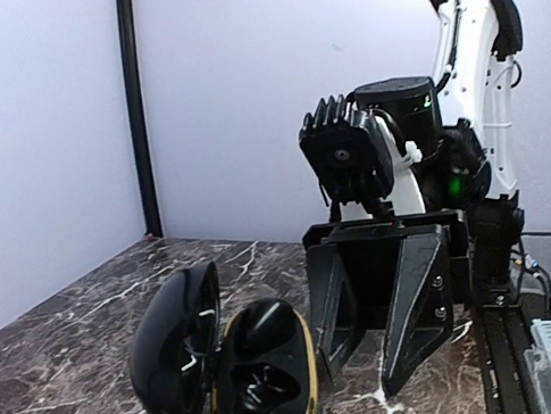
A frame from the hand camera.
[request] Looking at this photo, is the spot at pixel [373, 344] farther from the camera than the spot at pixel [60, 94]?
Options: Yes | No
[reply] No
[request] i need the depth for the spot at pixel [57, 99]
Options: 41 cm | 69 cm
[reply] 69 cm
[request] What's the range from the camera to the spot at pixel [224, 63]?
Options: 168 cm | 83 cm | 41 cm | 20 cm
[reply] 83 cm
